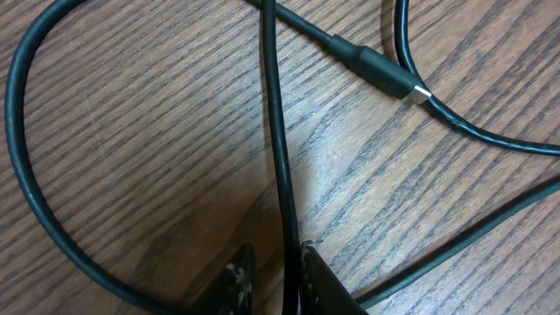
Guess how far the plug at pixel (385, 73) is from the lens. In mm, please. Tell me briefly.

I'd say 104 millimetres.

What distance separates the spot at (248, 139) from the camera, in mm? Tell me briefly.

Close to 107 millimetres.

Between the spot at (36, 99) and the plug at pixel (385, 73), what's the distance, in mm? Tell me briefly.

Estimated: 128 millimetres.

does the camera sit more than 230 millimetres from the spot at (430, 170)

no

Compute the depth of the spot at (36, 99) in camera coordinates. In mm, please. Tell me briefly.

The camera is 103 millimetres from the spot at (36, 99).

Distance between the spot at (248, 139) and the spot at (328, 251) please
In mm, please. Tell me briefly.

52 millimetres

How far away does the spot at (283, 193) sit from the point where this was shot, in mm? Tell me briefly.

It's 106 millimetres away.

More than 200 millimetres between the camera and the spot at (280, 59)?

no

